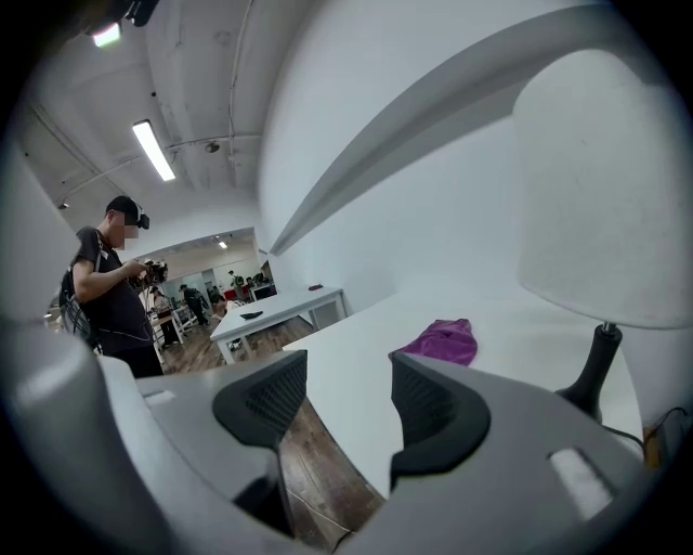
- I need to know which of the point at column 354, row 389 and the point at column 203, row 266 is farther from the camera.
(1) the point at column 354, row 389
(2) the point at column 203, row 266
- 2
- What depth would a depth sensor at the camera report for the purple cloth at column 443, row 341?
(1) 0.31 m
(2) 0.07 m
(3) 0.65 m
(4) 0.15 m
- 1
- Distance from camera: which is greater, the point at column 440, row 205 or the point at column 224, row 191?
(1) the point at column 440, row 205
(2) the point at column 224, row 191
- 2
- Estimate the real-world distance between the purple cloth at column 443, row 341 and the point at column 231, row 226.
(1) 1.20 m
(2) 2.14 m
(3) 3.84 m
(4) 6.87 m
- 3
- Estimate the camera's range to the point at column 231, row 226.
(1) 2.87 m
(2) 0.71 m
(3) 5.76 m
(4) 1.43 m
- 1
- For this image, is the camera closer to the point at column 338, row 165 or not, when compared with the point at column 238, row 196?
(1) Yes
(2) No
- 1
